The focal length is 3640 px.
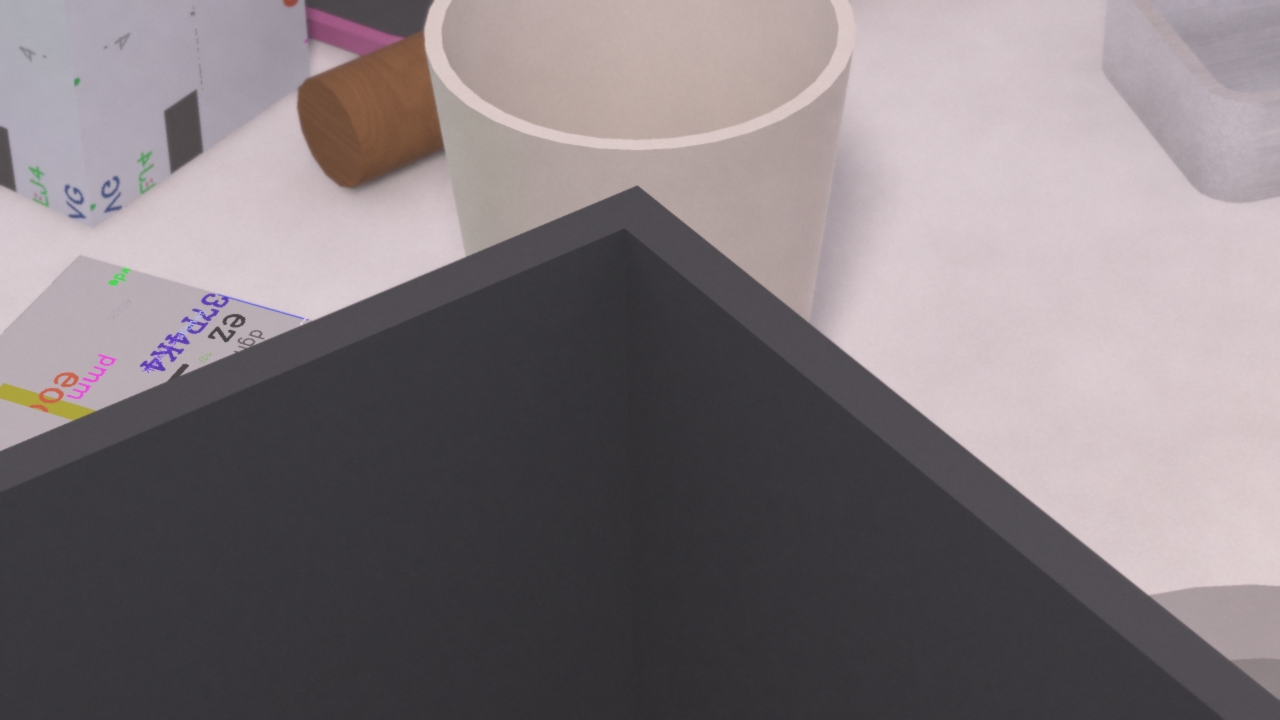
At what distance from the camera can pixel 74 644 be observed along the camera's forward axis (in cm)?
45.1

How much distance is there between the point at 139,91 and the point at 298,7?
5.0 cm

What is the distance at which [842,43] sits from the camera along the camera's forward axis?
63.4cm

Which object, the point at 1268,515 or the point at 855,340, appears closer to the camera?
the point at 1268,515

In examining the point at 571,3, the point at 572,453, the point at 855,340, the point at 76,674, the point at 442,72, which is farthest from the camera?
the point at 855,340

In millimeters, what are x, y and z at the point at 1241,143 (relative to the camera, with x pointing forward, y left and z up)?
(758, -125, 45)

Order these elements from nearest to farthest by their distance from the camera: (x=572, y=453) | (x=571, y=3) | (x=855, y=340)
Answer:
(x=572, y=453) < (x=571, y=3) < (x=855, y=340)

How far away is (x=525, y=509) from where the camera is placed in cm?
48.8

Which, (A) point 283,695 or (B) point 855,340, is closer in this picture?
(A) point 283,695

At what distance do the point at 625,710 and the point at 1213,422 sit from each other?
0.22m

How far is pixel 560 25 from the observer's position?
67.3cm

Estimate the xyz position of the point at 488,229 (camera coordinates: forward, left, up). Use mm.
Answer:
(638, 27, 23)

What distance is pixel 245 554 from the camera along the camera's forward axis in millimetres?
461

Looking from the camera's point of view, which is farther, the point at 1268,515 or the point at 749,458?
the point at 1268,515

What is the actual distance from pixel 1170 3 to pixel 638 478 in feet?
1.14

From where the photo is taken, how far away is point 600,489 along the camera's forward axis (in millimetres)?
495

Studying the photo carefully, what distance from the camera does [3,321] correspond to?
740mm

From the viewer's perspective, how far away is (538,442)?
48.3 centimetres

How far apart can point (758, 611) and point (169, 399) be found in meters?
0.09

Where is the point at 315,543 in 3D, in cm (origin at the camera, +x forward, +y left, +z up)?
(46.7, 4.2, -2.4)

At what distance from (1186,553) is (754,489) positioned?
228 millimetres

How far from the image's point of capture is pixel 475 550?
1.596 ft

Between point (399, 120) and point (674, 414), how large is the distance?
0.967 ft
